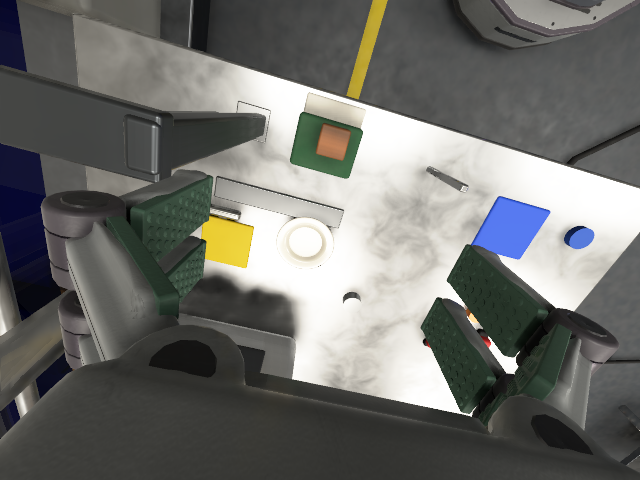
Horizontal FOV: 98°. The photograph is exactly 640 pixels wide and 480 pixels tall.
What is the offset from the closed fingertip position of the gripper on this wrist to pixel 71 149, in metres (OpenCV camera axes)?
(-0.143, -0.060, 0.025)

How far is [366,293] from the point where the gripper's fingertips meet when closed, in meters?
0.441

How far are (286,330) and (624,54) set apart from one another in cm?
154.7

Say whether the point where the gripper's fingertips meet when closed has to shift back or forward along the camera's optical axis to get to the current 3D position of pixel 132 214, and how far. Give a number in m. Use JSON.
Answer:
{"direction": "back", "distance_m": 0.056}

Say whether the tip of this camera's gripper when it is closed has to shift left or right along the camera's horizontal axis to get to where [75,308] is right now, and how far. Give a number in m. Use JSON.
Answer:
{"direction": "left", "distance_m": 0.070}

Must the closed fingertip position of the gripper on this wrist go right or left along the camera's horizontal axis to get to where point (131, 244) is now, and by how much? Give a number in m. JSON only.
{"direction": "left", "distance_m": 0.044}

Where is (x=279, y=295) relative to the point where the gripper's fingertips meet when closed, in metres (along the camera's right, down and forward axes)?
(-0.086, 0.102, 0.427)

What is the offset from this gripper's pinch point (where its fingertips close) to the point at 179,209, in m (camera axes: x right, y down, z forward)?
(-0.051, -0.020, -0.037)

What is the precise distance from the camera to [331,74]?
41.98 inches

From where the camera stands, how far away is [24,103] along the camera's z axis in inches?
5.69

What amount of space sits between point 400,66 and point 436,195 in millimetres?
836

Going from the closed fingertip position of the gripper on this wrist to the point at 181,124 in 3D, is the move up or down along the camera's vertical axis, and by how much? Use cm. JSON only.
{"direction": "up", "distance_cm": 8.1}

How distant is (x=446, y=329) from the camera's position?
12.1cm

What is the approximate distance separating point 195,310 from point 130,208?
562 millimetres

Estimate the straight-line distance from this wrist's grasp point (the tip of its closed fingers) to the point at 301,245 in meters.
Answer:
0.376

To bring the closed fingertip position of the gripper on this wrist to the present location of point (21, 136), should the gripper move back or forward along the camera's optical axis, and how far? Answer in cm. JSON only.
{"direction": "forward", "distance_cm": 2.3}

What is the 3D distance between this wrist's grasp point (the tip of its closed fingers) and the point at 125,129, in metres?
0.129

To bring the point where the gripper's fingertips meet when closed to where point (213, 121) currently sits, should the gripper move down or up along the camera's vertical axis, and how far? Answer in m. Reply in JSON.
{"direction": "up", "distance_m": 0.103}

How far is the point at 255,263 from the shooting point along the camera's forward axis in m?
0.526

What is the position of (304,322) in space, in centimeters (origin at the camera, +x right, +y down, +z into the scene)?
(-3.3, 17.4, 58.4)
